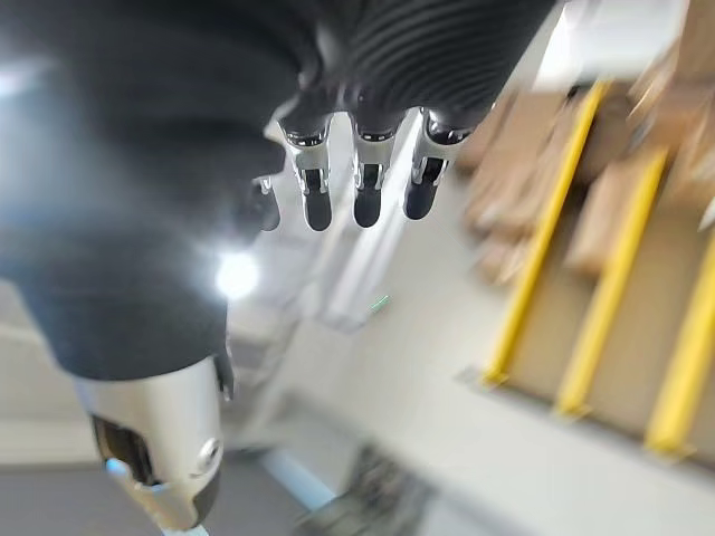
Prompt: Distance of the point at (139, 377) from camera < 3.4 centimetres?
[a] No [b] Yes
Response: a

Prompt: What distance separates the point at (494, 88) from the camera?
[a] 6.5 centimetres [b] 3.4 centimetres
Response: a

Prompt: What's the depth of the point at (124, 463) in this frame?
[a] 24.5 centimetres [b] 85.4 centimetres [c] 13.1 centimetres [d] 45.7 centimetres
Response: c

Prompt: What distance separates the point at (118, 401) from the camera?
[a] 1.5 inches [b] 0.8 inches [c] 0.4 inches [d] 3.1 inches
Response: d

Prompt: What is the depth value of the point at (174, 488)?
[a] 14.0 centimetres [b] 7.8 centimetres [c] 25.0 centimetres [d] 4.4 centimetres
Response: a

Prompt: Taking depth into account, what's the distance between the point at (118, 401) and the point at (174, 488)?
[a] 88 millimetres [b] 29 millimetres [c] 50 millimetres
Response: a

